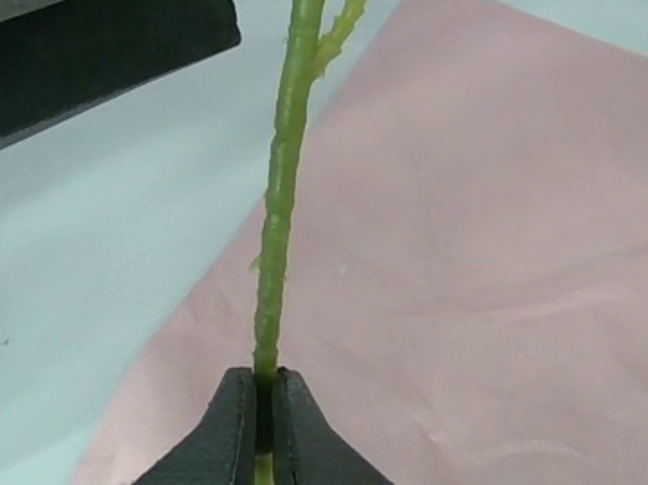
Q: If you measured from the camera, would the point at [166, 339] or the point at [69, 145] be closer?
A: the point at [166, 339]
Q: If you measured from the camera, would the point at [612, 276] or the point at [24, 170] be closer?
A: the point at [612, 276]
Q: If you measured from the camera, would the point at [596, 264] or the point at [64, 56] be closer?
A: the point at [64, 56]
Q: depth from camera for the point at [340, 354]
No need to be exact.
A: 13 in
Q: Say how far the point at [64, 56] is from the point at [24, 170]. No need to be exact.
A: 10 in
